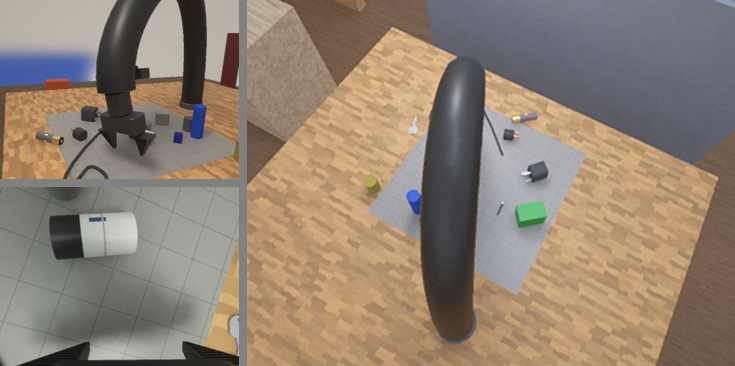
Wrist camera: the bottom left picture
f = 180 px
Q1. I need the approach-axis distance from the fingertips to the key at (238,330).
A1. Approx. 1.4in.

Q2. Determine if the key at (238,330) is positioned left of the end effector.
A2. No.

